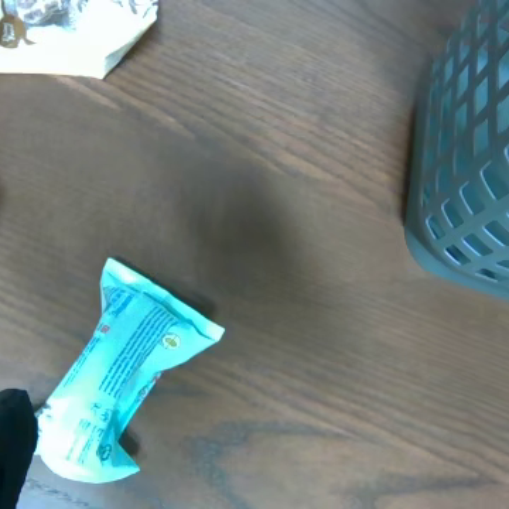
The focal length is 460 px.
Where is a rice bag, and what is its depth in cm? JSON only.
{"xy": [153, 331], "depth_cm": 25.9}
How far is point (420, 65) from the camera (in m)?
0.459
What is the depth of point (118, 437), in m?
0.254
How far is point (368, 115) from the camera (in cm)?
41.5
